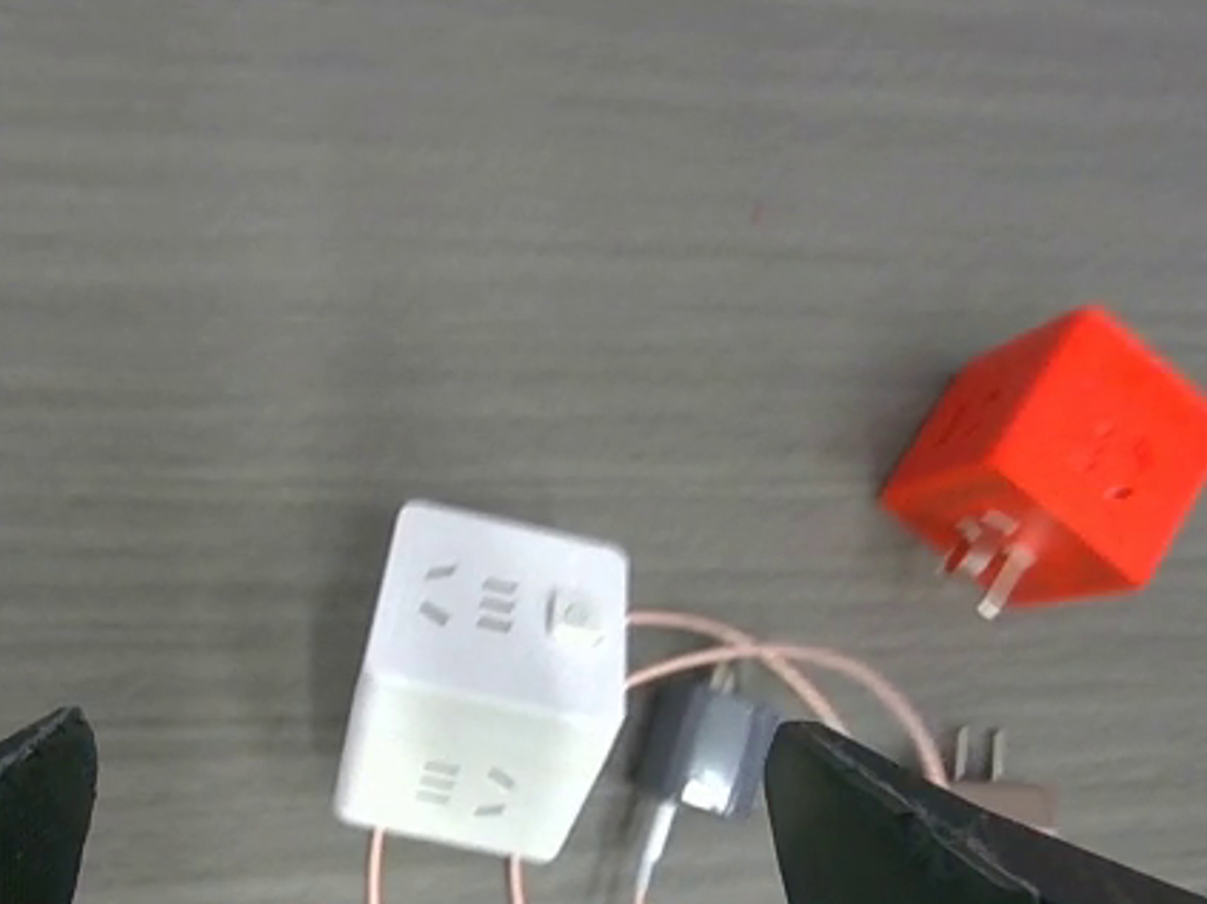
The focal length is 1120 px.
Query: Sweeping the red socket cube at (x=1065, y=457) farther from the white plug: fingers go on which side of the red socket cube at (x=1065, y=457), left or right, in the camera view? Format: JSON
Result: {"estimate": "left"}
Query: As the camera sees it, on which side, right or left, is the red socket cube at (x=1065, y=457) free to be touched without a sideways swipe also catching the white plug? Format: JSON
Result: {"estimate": "right"}
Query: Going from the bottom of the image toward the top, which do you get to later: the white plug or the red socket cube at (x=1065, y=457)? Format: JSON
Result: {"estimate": "the red socket cube"}
